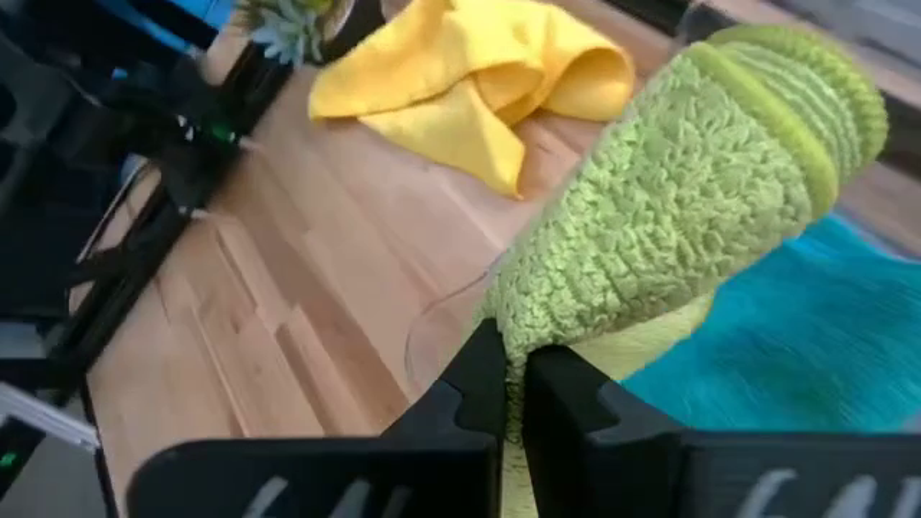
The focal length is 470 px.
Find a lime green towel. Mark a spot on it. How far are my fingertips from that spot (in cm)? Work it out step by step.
Where the fingertips would meet: at (512, 339), depth ≈ 10.9 cm
Lime green towel: at (507, 334), depth ≈ 9.4 cm
Forward = object depth - fingertip depth = 9.4 - 10.9 = -1.5 cm
Right of the fingertips ≈ -0.3 cm
Down from the fingertips ≈ -0.3 cm
Straight-line distance = √(forward² + right² + down²) = √((-1.5)² + (-0.3)² + (-0.3)²) = 1.6 cm
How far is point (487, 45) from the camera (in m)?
0.322
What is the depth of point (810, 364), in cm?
23.2
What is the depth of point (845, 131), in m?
0.084
